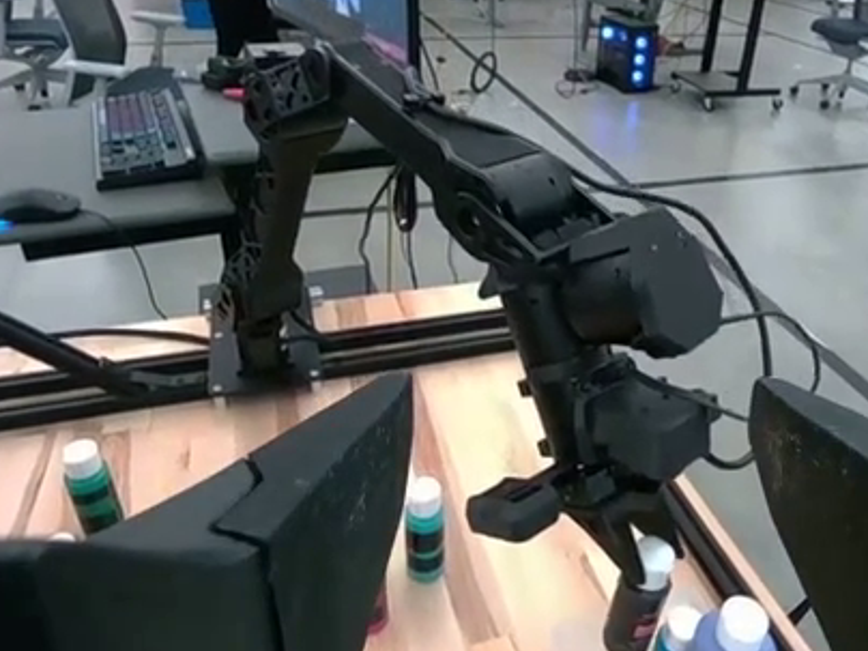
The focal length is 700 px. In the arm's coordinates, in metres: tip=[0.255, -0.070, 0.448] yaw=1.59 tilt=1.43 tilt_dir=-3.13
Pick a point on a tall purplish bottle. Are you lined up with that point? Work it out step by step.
Tall purplish bottle: at (738, 626)
Going straight down, the gripper lands: below the image
Gap right in the image ≈ 0.136 m
Gap up in the image ≈ 0.177 m
Image right, in the arm's axes = (cos(yaw), sin(yaw)) = (cos(1.59), sin(1.59)) = (-0.019, 1.000)
Image up, in the arm's axes = (-sin(yaw), cos(yaw)) = (-1.000, -0.019)
Move = gap right × image right + gap up × image up = 0.136 × (-0.019, 1.000) + 0.177 × (-1.000, -0.019) = (-0.180, 0.133) m
Goal = tip + move = (0.255, -0.070) + (-0.180, 0.133) = (0.075, 0.063) m
Distance to move = √((-0.180)² + 0.133²) = 0.224 m
Lined up (within 0.02 m)? 0.224 ≥ 0.02, so no
